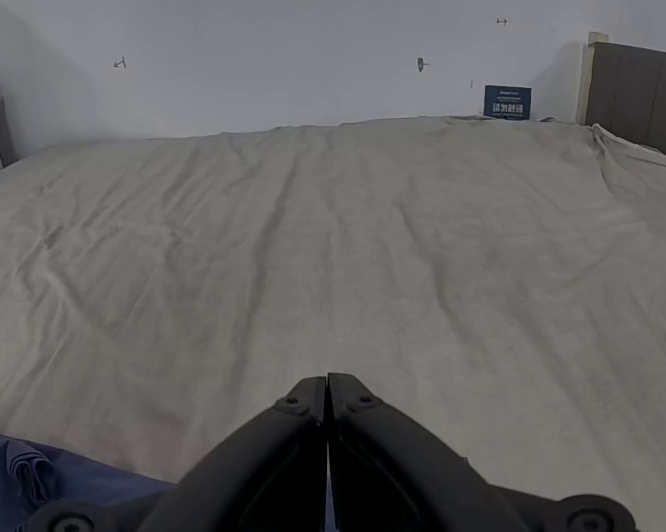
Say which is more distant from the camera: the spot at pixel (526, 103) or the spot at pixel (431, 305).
the spot at pixel (526, 103)

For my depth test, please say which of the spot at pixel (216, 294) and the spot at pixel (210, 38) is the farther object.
the spot at pixel (210, 38)

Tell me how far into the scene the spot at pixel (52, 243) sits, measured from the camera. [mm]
486mm

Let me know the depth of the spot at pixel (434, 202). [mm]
550mm

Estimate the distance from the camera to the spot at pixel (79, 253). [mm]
463mm

